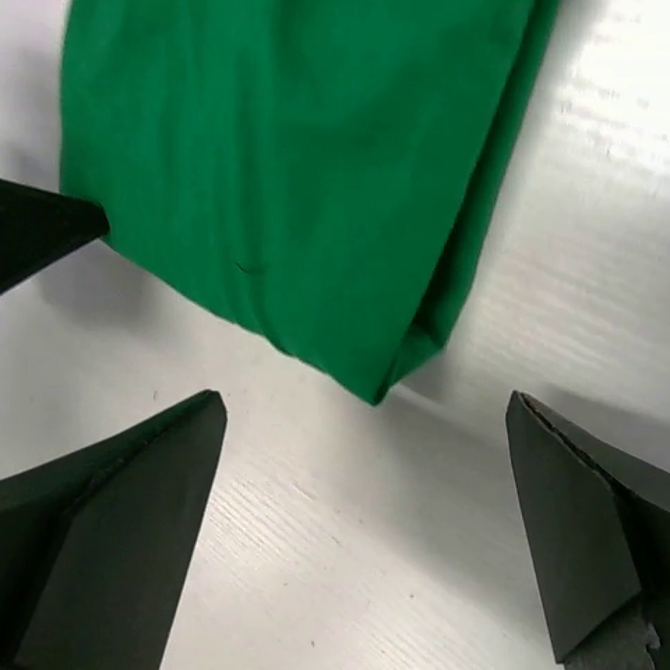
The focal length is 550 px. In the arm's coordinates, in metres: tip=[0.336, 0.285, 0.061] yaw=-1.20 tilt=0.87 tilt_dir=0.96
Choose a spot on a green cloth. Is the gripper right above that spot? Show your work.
Green cloth: pixel (296, 159)
Going straight down, the gripper lands at: (439, 372)
Error right in the picture ≈ -0.032 m
Error up in the picture ≈ 0.067 m
Picture right, in the arm's axes = (cos(yaw), sin(yaw)) = (cos(-1.20), sin(-1.20)) = (0.362, -0.932)
Picture up, in the arm's axes = (-sin(yaw), cos(yaw)) = (0.932, 0.362)
Move = error right × picture right + error up × picture up = -0.032 × (0.362, -0.932) + 0.067 × (0.932, 0.362) = (0.051, 0.054) m
Target = tip + move = (0.336, 0.285) + (0.051, 0.054) = (0.387, 0.339) m
Distance to move = √(0.051² + 0.054²) = 0.074 m
Lined up (within 0.02 m)? 0.074 ≥ 0.02, so no
